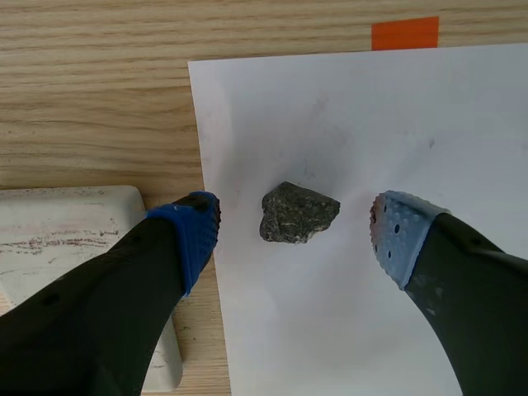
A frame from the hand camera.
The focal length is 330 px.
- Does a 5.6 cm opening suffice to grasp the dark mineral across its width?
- Yes.
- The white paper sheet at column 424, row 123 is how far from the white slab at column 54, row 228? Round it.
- They're about 14 cm apart.
